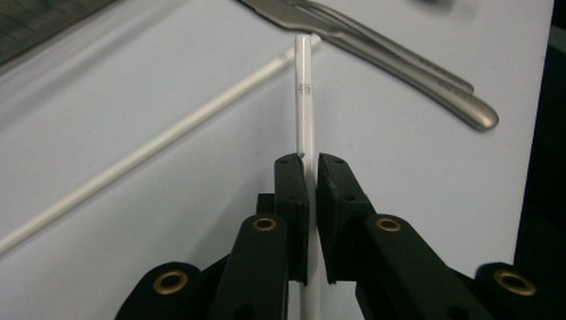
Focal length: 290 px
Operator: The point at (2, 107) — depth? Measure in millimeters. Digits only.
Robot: 142
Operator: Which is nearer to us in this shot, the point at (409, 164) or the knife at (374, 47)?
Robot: point at (409, 164)
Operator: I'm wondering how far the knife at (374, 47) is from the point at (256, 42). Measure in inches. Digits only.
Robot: 3.0
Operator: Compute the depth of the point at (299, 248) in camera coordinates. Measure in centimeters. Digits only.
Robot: 7.8
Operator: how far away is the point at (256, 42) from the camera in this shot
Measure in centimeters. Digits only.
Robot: 18.4
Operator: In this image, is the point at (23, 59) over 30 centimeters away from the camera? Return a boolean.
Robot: false
